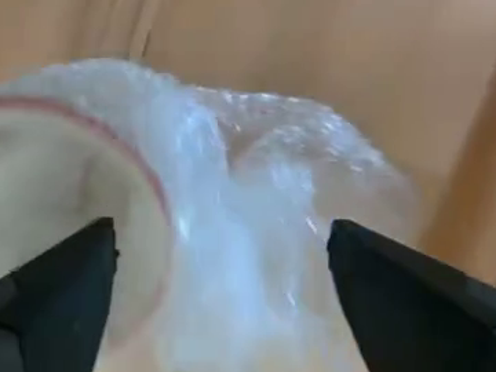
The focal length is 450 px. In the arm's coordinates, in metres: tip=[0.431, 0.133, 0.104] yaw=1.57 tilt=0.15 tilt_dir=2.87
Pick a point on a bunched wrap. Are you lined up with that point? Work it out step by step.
Bunched wrap: pixel (292, 222)
Spot straight below the gripper: (206, 156)
Offset right in the picture ≈ 0.047 m
Offset up in the picture ≈ -0.038 m
Picture right, in the arm's axes = (cos(yaw), sin(yaw)) = (cos(1.57), sin(1.57)) = (0.001, 1.000)
Picture up, in the arm's axes = (-sin(yaw), cos(yaw)) = (-1.000, 0.001)
Move = offset right · picture right + offset up · picture up = 0.047 · (0.001, 1.000) + (-0.038) · (-1.000, 0.001) = (0.038, 0.047) m
Goal = tip + move = (0.431, 0.133) + (0.038, 0.047) = (0.469, 0.180) m
Length of the move = √(0.038² + 0.047²) = 0.060 m
Lined up (within 0.02 m)? 0.060 ≥ 0.02, so no
